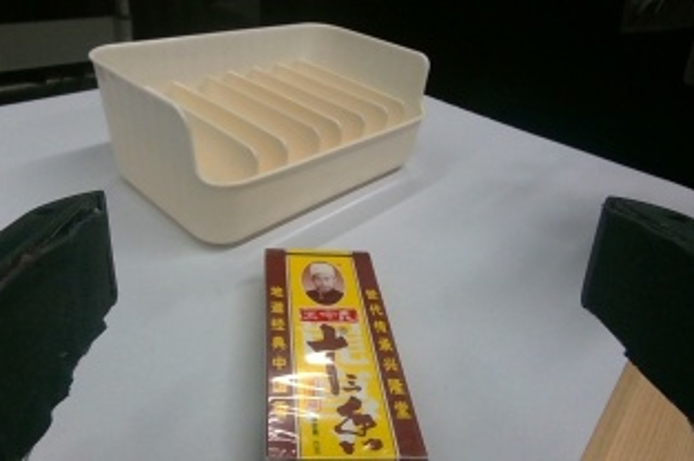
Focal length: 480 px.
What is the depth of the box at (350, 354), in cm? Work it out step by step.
Actual span ≈ 5.6 cm
Edge pixels: (268, 355), (396, 354)
Span in the image = √((396 - 268)² + (355 - 354)²) = 128 px
Depth = focal length × actual span / span in the image = 480 × 5.6 / 128 = 21.0 cm
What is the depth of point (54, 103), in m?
0.463
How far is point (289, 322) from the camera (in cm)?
22.0
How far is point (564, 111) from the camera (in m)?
0.819
